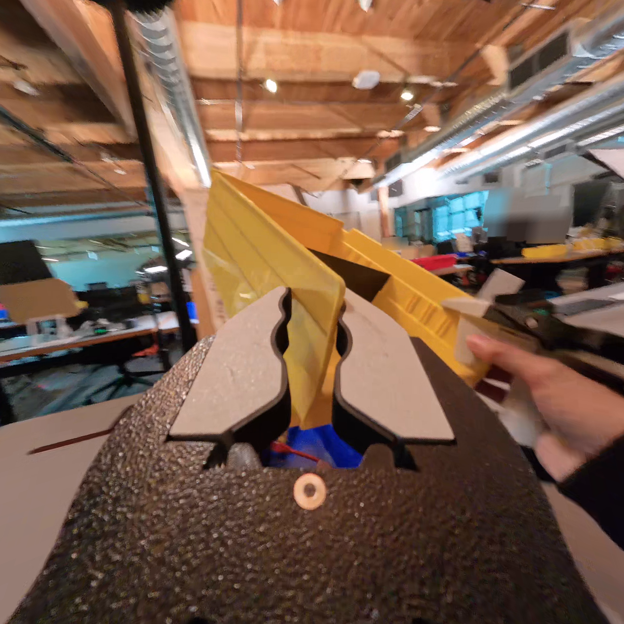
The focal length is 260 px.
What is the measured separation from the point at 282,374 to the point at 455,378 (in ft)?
0.168

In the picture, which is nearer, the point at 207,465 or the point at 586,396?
the point at 207,465

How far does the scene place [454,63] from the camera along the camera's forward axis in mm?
3351

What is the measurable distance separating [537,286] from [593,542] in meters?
3.672

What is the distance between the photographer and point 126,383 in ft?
7.911

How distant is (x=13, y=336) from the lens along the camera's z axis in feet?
10.130

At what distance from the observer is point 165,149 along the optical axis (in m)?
3.749

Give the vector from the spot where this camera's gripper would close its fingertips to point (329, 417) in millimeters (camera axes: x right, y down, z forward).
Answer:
(10, 71, 7)

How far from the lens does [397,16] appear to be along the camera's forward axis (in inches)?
111.44

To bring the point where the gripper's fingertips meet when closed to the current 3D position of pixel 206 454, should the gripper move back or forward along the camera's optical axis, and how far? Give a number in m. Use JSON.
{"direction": "back", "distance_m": 0.084}

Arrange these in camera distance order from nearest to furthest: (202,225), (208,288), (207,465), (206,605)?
(206,605) < (207,465) < (208,288) < (202,225)

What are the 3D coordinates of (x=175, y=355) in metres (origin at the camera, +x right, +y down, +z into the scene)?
(-1.686, 0.534, 3.245)

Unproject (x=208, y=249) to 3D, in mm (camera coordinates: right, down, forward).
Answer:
(-112, -68, 283)

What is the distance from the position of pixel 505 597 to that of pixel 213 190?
0.316 meters

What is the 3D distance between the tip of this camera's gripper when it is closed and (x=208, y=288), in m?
0.447

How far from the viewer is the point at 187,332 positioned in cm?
87.6

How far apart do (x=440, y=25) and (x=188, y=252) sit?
3926 millimetres

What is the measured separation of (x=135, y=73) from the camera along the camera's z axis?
75.1 cm

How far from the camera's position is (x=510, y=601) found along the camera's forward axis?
37 mm

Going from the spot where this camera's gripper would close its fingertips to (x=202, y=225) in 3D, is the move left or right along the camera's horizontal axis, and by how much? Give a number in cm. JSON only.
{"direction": "left", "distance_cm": 24.7}

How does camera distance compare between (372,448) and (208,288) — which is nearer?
(372,448)

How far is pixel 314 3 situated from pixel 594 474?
12.960 feet

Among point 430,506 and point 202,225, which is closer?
point 430,506

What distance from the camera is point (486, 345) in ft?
0.702

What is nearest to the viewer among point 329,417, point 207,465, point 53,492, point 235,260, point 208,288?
point 207,465

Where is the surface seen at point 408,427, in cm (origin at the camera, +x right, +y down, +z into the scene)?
(2.4, 2.8, 6.4)

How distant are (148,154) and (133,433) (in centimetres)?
98.2
